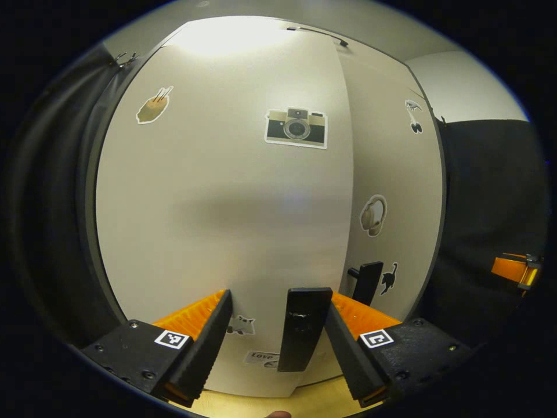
Roughly how far is pixel <366, 169> from pixel <368, 313> in the actual scene, in m? No need to be exact. Reply in plain English.
That's roughly 0.15 metres.

What's the distance to pixel <157, 295> from the camera position, in m? No need to be exact. Reply in plain English.
It's roughly 0.12 metres from the lens.

depth from camera for pixel <263, 191>
(in m) No need to be exact. Reply in plain English.
I'd estimate 0.12 metres.

Nearer to camera: pixel <385, 165>, or pixel <197, 294>? Reply in plain English.
Pixel <197, 294>, I think.

